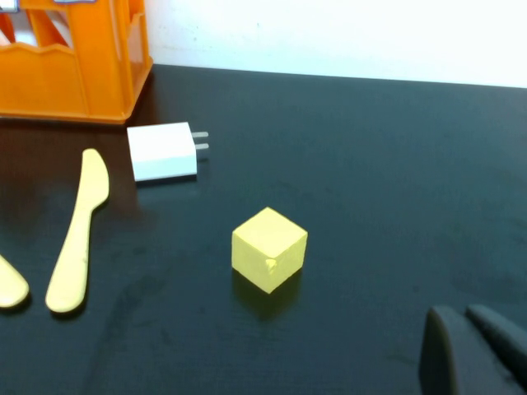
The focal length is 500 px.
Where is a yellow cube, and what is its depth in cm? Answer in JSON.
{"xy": [269, 243], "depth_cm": 32.0}
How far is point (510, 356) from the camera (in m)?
0.093
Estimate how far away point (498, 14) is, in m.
0.545
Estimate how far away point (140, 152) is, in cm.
40.3
